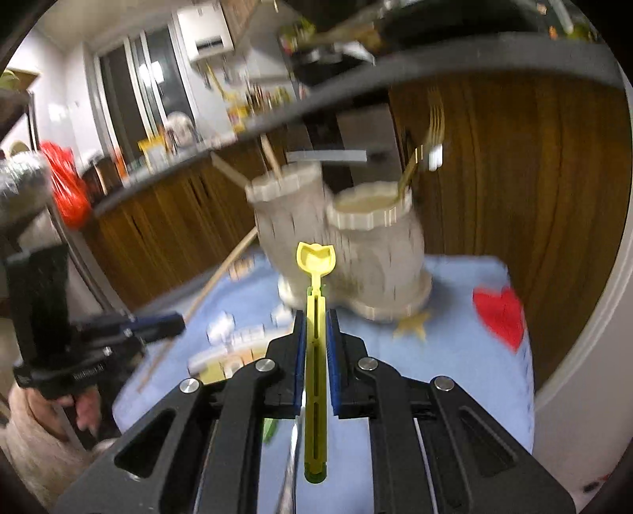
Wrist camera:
From the viewpoint of this photo, the metal fork @ (290,462) is 14.0 centimetres away.
From the viewpoint of this photo, point (249,111) is 146.4 centimetres away.
From the viewpoint of this photo, the yellow plastic utensil @ (315,269) is 15.4 centimetres away.
From the viewpoint of this photo, the holder @ (368,256) is 19.7 centimetres away.
From the viewpoint of this photo, point (271,401) is 6.7 centimetres away.
